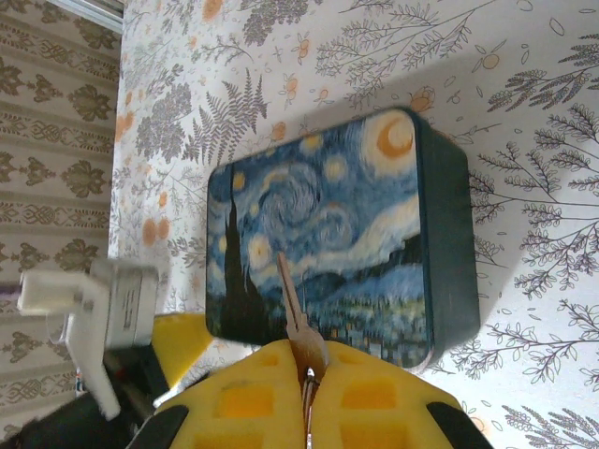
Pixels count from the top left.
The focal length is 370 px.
**Question:** In the actual world, the spot at pixel <357, 162> is how far from the blue box at <328, 224>?
A: 69 mm B: 37 mm C: 127 mm
**Answer:** B

**Question:** Could you work out the distance between the spot at pixel <567, 43> and the spot at pixel <278, 290>?
A: 367 mm B: 214 mm
**Answer:** B

**Question:** How far is the spot at pixel <357, 162> from me, looking through this camera?
A: 192 mm B: 115 mm C: 41 mm D: 68 mm
**Answer:** A

**Question:** How far is the key at <292, 304> to the spot at pixel <331, 177>?
A: 122 mm B: 40 mm C: 23 mm D: 70 mm
**Answer:** A

**Question:** What is the depth value of the blue box at <328, 224>?
A: 103 mm B: 202 mm
**Answer:** B

